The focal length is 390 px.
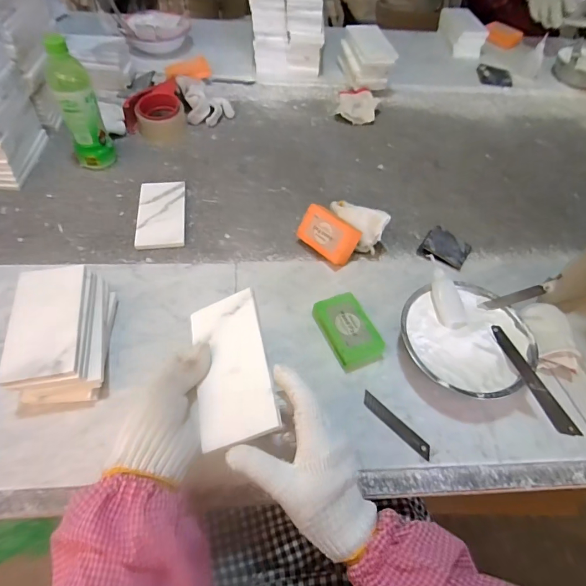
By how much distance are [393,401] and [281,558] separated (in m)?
0.250

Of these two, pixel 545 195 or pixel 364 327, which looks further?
pixel 545 195

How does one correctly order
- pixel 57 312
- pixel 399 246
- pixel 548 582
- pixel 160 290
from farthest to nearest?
pixel 548 582, pixel 399 246, pixel 160 290, pixel 57 312

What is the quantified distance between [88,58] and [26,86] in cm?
21.0

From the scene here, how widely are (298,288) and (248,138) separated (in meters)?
0.408

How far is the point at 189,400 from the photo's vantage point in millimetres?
375

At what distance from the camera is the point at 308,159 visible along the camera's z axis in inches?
30.91

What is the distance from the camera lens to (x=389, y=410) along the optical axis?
491 millimetres

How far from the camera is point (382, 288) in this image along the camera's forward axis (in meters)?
0.598

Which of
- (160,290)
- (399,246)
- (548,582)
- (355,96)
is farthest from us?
(548,582)

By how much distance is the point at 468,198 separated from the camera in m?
0.764

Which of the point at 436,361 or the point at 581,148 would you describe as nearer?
the point at 436,361

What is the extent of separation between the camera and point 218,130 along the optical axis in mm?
839

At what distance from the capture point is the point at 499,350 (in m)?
0.499

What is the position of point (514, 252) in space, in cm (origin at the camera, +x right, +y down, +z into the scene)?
(38.1, -6.9, 67.9)

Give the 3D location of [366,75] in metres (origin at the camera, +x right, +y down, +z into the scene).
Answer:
(0.168, -0.495, 0.897)

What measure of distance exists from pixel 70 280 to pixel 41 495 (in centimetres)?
24.0

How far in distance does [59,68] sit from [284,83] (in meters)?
0.518

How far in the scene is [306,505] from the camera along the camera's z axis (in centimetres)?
32.3

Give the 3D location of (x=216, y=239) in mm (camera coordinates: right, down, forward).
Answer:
(-126, -88, 652)

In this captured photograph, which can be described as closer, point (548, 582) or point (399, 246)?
point (399, 246)

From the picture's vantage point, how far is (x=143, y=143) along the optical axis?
2.619ft

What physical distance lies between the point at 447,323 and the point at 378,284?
129 millimetres
